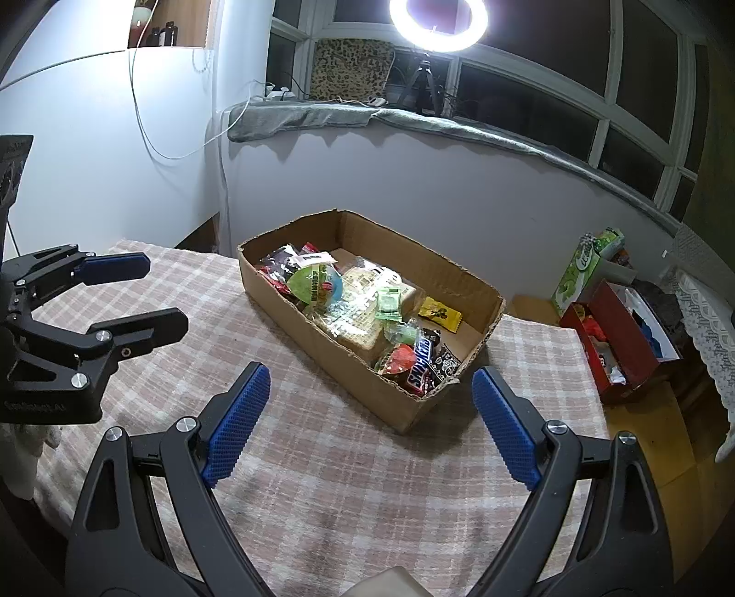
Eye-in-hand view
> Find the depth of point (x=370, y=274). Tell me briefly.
Roughly 30.1cm.
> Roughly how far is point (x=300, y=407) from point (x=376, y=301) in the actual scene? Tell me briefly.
Best guess: 12.4cm.
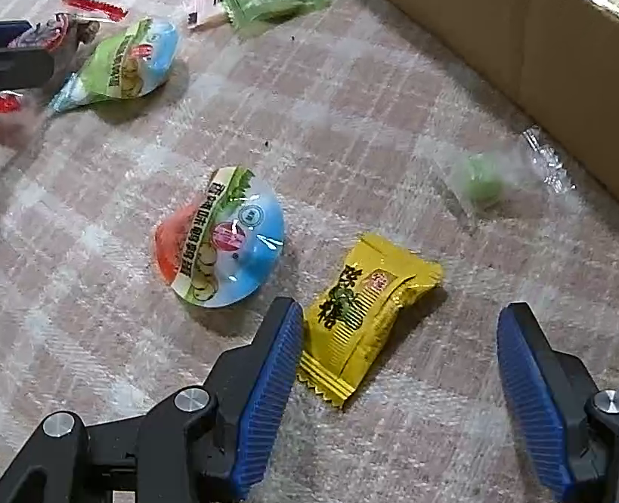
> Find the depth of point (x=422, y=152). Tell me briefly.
Roughly 15.0cm.
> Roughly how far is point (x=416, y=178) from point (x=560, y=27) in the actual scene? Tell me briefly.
Best guess: 6.6cm.
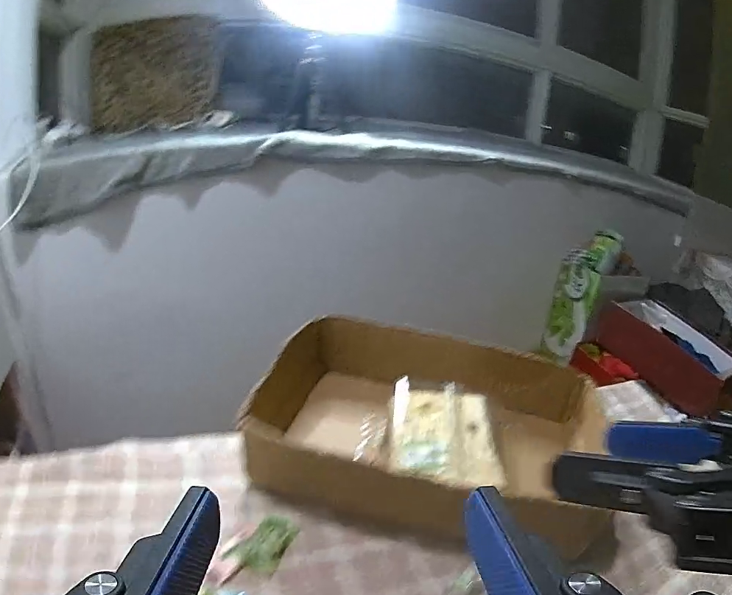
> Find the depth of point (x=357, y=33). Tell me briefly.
Roughly 129.9cm.
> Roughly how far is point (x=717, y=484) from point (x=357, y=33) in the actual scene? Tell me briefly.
Best guess: 151.6cm.
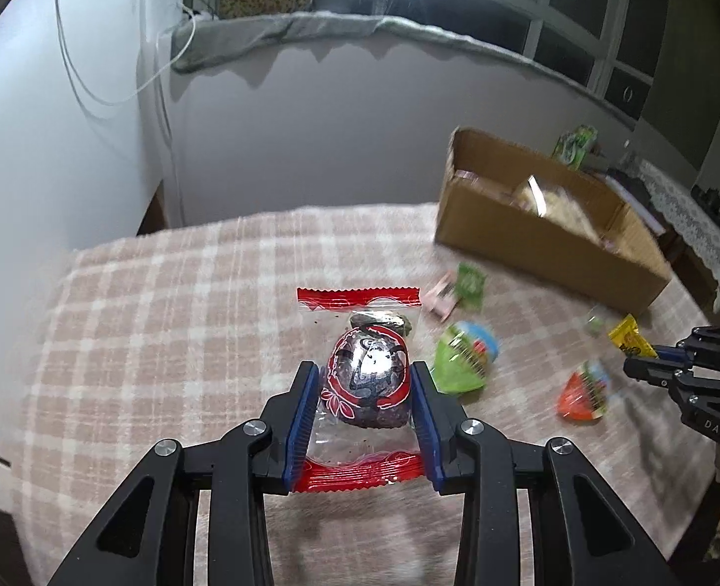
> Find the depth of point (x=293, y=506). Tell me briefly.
Roughly 11.7cm.
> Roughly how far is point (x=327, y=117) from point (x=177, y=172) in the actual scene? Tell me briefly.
Best guess: 34.9cm.
